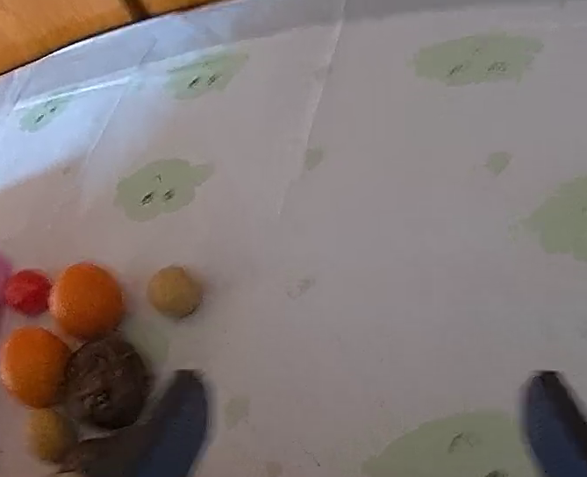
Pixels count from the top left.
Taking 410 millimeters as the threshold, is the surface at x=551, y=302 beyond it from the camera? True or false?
false

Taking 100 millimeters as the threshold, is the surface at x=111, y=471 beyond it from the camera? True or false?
false

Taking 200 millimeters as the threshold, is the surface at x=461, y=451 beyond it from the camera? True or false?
false

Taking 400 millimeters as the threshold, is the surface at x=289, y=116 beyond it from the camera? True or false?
false

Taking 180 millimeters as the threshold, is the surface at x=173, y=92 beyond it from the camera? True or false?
true

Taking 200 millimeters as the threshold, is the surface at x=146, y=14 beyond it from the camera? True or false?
true

